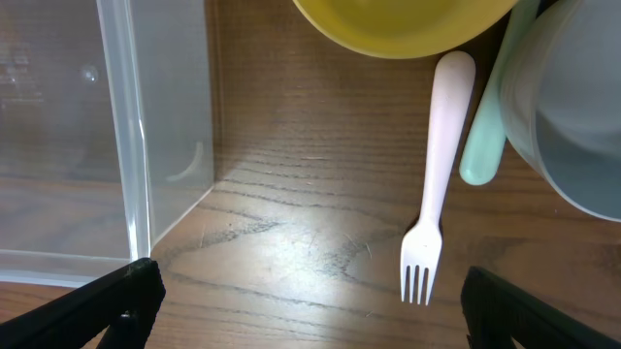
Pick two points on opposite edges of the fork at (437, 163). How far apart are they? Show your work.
True size ≈ 16.8 cm
Opposite edges: (410, 302), (459, 51)
Size in pixels = sqrt((459 - 410)^2 + (302 - 51)^2) = 256 px
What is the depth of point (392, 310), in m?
0.229
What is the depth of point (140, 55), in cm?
20.4
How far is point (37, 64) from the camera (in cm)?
21.4
